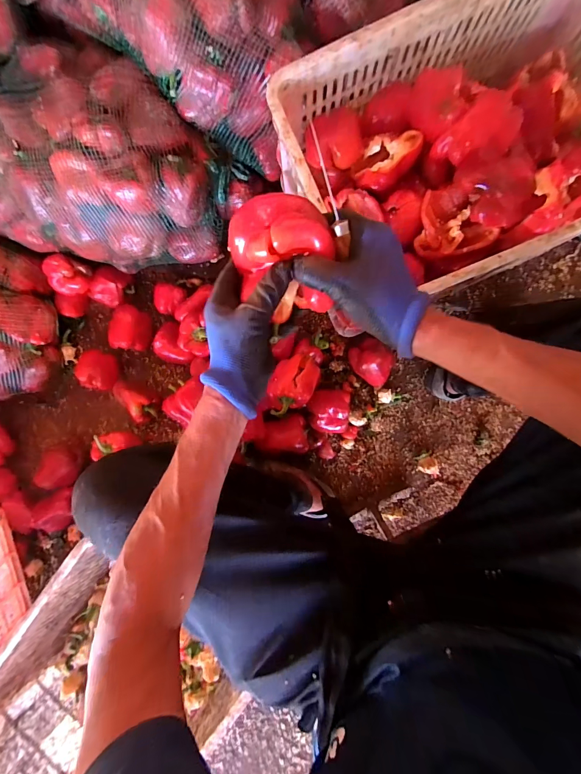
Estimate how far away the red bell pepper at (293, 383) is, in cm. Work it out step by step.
Opposite edges: (296, 353), (295, 409)
Real size ≈ 11.4 cm
Size in pixels = √((296 - 295)² + (409 - 353)²) = 56 px
Focal length ≈ 340 px
Depth = focal length · real size / size in pixels = 340 · 11.4 / 56 = 69.2 cm
